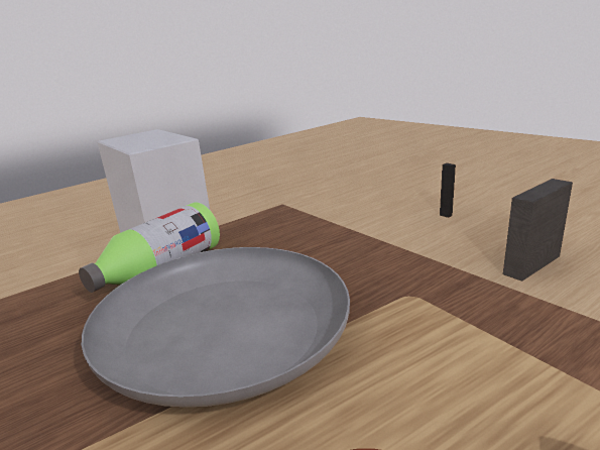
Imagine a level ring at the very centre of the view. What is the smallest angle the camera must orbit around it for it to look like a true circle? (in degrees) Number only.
68
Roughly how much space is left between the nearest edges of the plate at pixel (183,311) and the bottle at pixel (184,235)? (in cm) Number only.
0.5
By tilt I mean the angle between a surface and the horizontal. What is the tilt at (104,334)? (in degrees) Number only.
36
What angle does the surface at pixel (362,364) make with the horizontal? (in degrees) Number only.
0
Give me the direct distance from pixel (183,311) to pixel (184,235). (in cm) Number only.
11.2
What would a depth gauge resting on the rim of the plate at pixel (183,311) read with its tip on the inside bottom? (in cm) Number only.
2.8
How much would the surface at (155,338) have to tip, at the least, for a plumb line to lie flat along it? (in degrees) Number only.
90
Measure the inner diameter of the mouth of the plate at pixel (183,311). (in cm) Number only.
24.3
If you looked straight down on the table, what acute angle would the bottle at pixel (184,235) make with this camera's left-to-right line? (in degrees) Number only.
54
